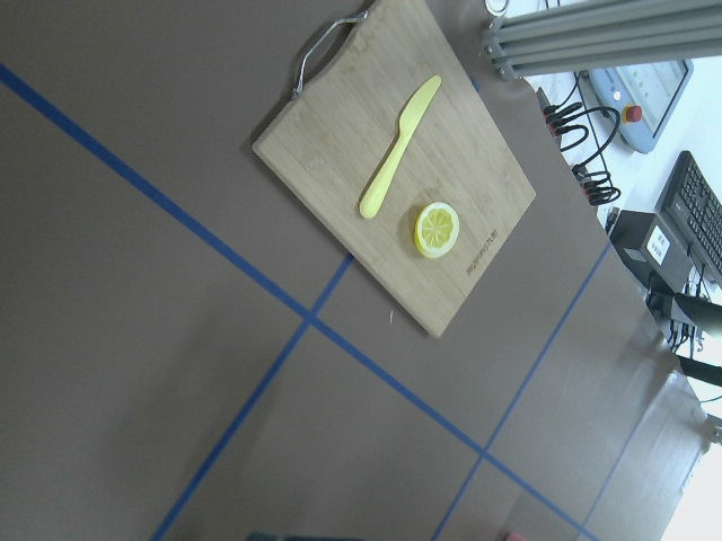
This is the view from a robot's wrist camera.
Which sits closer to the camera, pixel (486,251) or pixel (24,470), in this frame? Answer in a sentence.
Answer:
Pixel (24,470) is the nearer one.
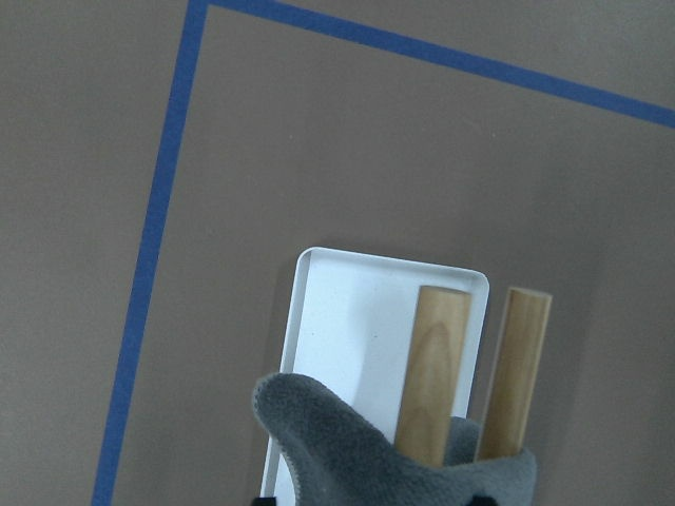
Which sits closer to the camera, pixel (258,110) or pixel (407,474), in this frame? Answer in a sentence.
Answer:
Pixel (407,474) is the nearer one.
